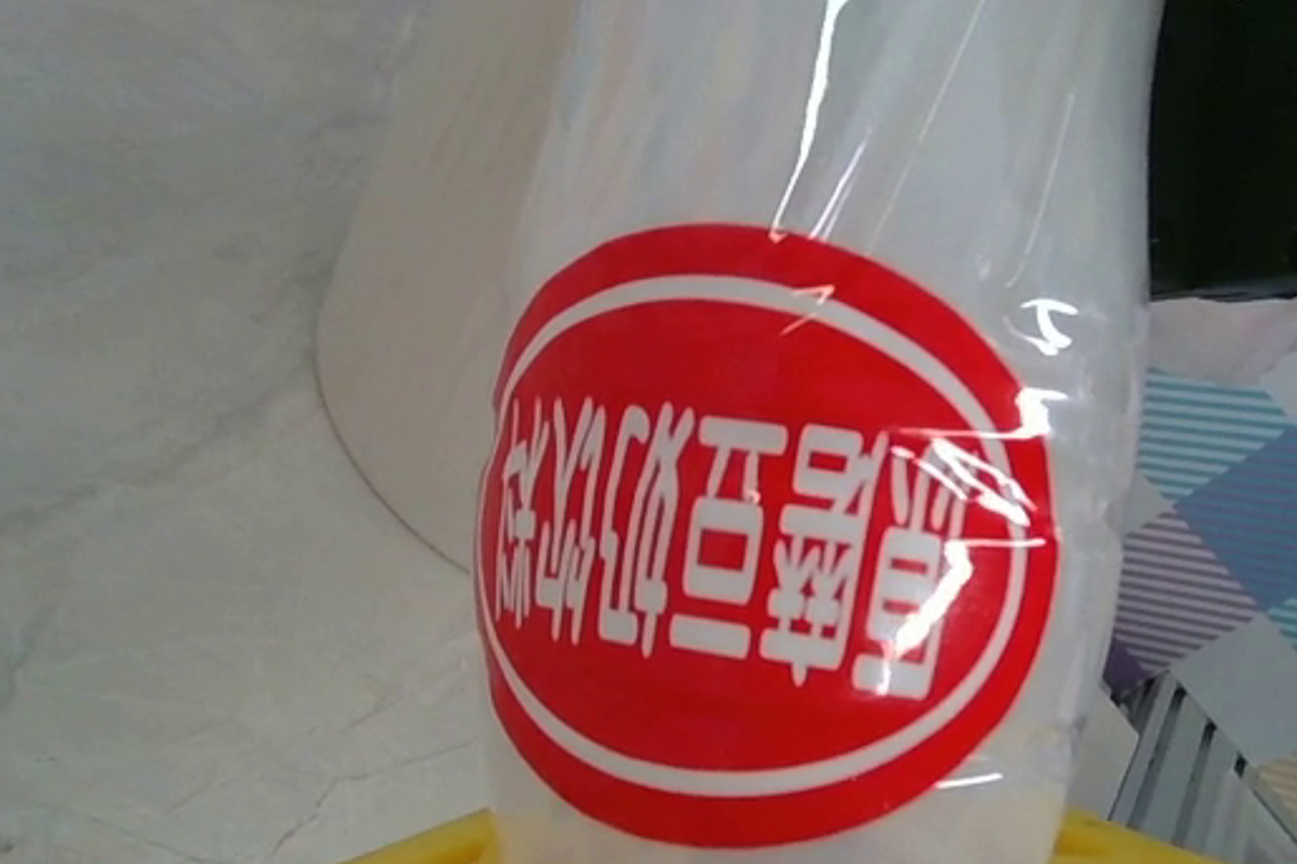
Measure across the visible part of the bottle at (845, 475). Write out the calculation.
Real size ≈ 4.0 cm
Edges: (498, 440), (1119, 504)
Apparent size = √((1119 - 498)² + (504 - 440)²) = 624 px
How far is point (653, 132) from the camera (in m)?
0.061
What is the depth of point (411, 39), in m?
0.553
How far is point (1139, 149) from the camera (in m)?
0.069
